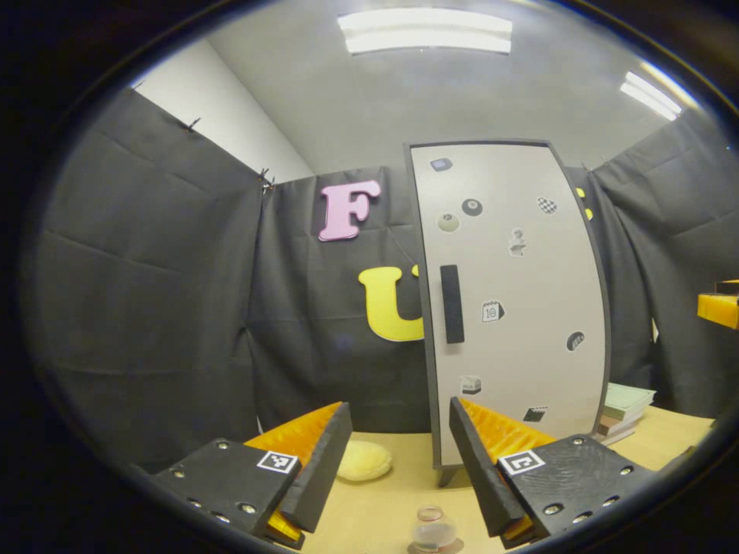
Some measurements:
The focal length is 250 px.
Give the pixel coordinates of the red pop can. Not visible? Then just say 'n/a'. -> n/a
What's the camera's distance to the dark handle in cm? Not visible? Then just say 'n/a'. -> 40
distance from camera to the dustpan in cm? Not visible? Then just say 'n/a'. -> n/a
